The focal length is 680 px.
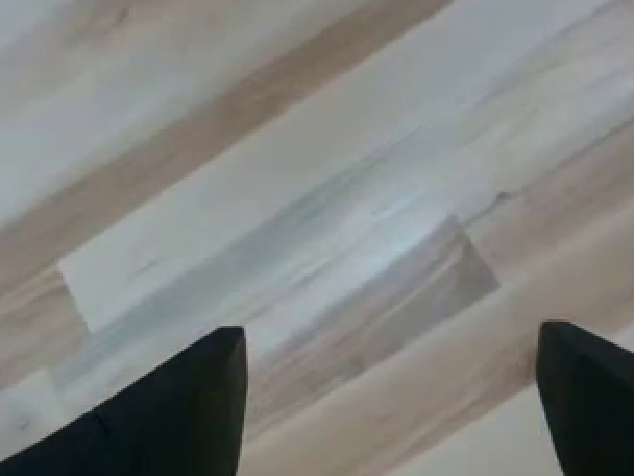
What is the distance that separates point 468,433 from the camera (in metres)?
0.30

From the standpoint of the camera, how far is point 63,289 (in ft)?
1.16

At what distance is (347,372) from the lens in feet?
1.03

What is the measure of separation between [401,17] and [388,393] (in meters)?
0.19

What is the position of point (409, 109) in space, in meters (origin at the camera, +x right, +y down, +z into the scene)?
(0.046, -0.063, 0.333)

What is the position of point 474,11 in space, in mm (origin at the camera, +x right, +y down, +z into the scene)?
(79, -113, 336)

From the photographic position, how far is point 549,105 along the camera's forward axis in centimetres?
32.0

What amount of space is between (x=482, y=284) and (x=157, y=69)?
0.676ft

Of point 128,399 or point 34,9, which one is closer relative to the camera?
point 128,399

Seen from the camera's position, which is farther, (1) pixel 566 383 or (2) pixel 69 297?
(2) pixel 69 297

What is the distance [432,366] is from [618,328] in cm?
8.3

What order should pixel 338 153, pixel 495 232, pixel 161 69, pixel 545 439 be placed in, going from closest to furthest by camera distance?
pixel 545 439 → pixel 495 232 → pixel 338 153 → pixel 161 69

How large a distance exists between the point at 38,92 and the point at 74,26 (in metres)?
0.04

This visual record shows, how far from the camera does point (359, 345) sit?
0.32m

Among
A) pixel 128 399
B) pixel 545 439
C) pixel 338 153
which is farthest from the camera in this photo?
pixel 338 153

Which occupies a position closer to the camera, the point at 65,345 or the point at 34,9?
the point at 65,345

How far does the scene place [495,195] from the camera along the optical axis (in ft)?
1.04

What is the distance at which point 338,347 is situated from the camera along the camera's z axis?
0.32 metres

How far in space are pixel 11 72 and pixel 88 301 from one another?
5.69 inches

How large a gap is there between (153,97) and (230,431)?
11.78 inches

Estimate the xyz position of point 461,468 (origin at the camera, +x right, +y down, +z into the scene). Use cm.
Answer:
(6.4, 10.2, 29.7)

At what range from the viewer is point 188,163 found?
353mm

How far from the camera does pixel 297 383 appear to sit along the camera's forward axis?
31.9cm
